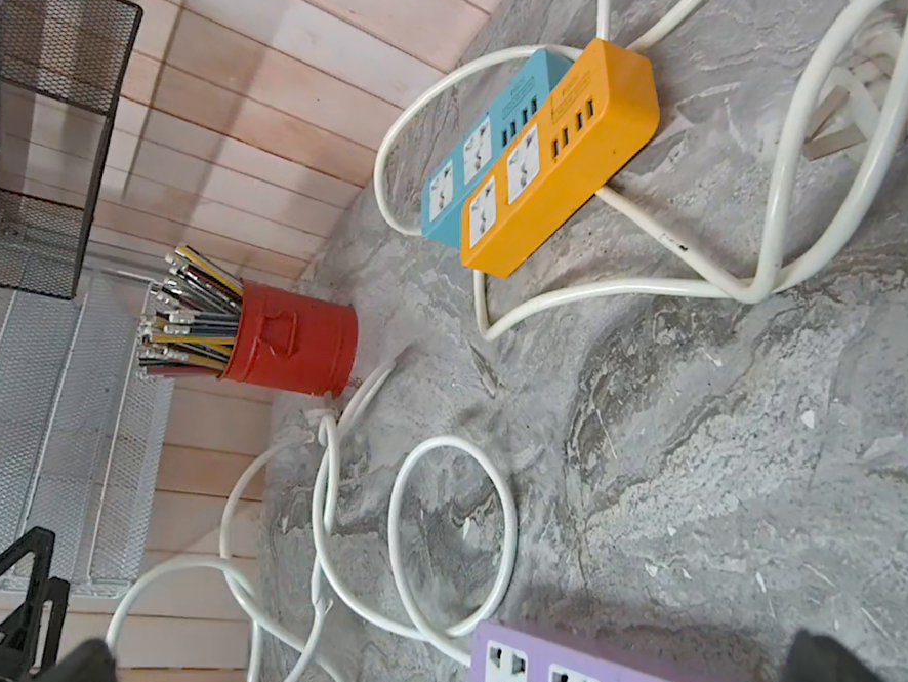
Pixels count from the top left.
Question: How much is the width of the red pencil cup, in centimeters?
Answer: 10.9 centimetres

